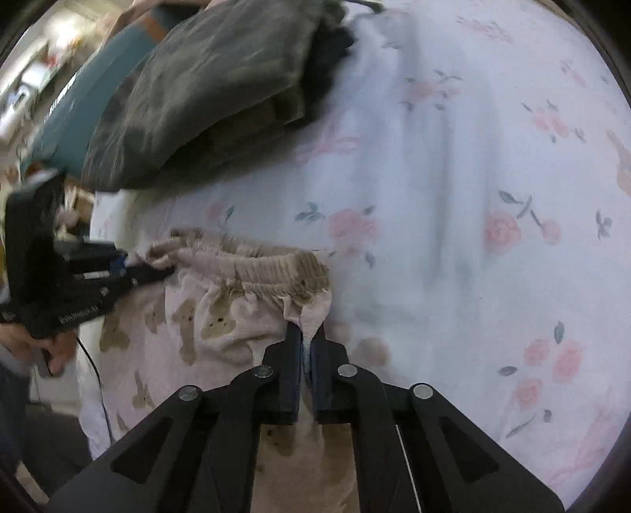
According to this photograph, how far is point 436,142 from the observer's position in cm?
10.6

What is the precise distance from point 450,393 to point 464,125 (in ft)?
0.453

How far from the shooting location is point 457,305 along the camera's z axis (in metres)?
0.091

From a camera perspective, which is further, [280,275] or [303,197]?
[303,197]

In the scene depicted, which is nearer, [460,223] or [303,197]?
[460,223]

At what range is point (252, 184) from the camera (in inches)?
6.12

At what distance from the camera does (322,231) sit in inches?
4.93

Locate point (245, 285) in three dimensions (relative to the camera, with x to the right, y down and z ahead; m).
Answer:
(-0.032, 0.011, 0.122)

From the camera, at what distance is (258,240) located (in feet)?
0.465

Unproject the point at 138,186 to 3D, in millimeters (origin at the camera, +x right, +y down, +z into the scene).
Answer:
(-145, -66, 165)

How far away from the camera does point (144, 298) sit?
17.0 centimetres

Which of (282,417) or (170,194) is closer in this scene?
(282,417)

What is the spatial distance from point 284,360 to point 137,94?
0.828 feet

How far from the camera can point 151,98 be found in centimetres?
12.1

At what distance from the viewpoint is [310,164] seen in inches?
5.42

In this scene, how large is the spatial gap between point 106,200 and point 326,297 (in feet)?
1.383

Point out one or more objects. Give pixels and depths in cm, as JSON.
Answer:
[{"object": "pants", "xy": [221, 316], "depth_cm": 12.3}, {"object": "white bedsheet", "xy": [454, 197], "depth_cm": 9.8}, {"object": "waistband", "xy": [256, 264], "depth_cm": 11.7}]

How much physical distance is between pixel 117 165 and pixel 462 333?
257 mm
